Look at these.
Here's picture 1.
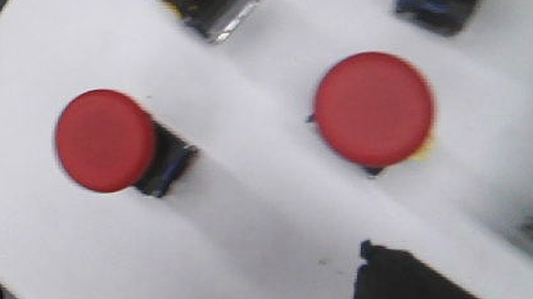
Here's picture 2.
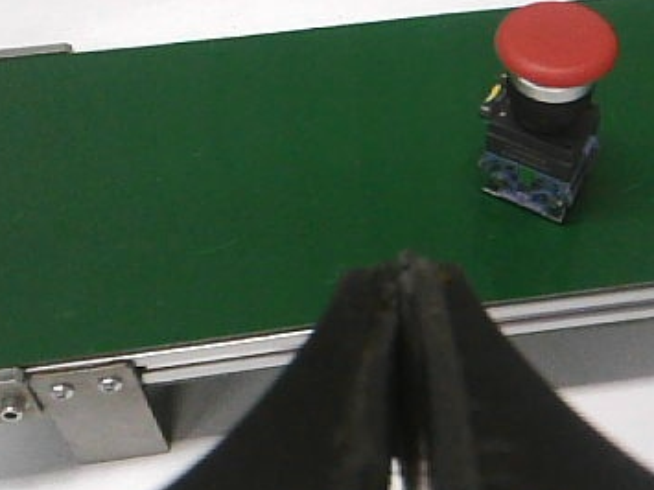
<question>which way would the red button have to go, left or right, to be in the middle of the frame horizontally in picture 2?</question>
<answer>Left.</answer>
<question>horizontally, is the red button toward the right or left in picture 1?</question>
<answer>Left.</answer>
